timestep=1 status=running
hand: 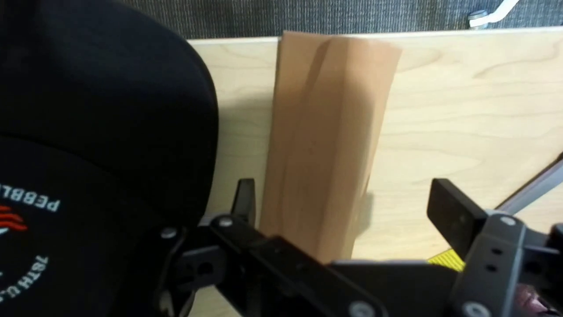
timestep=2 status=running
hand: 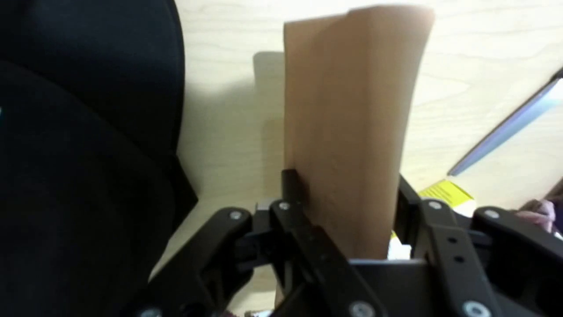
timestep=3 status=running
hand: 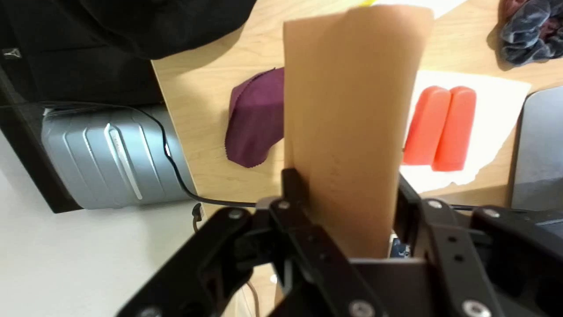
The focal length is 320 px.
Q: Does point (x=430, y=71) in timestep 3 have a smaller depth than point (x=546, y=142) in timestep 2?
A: No
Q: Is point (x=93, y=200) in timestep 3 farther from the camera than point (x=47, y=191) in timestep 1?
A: Yes
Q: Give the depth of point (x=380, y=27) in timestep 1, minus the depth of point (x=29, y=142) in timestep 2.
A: 31.2 inches
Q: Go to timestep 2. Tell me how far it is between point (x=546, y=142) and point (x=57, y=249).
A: Roughly 12.9 inches
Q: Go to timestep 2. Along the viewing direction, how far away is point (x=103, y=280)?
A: Roughly 6.1 inches
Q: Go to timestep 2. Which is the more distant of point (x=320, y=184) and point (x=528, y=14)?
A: Point (x=528, y=14)
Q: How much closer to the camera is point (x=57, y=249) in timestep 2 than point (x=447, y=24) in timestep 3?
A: 9.4 inches
